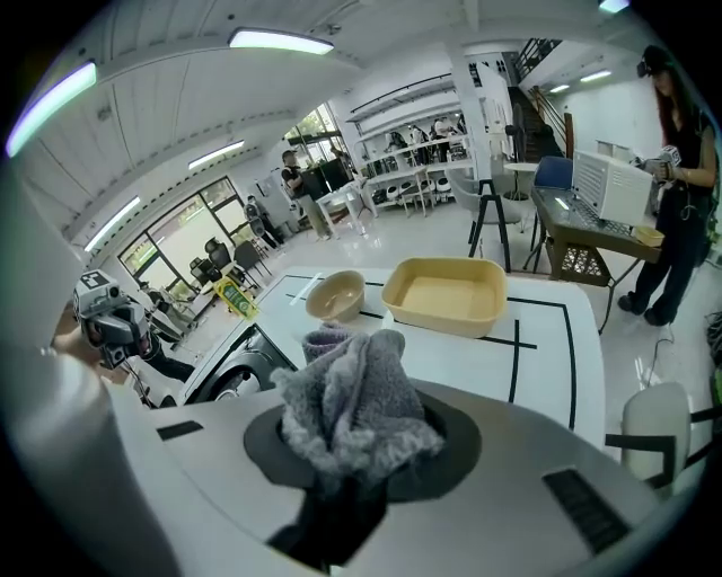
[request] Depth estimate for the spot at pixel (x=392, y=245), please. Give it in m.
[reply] 2.23 m
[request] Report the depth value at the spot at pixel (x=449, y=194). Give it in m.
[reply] 2.43 m
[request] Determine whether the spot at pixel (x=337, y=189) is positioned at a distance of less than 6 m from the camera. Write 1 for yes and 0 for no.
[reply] 1
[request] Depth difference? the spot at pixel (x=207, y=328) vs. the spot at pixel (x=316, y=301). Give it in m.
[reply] 2.30 m
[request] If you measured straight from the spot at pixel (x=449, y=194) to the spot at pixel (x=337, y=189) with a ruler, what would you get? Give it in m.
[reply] 1.87 m
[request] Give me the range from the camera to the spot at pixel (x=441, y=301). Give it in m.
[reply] 0.26 m
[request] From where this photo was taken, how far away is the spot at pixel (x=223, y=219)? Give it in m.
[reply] 3.75 m
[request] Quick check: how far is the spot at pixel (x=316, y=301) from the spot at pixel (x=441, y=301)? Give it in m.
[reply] 0.23 m
